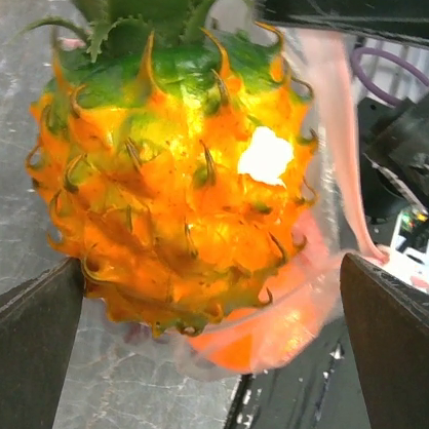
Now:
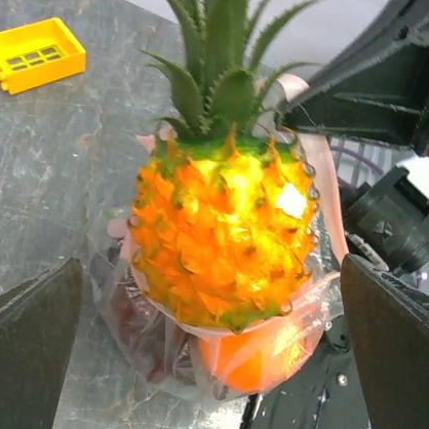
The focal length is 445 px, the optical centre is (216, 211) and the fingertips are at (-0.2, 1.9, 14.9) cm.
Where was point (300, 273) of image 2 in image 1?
[280, 257]
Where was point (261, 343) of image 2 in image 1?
[244, 331]
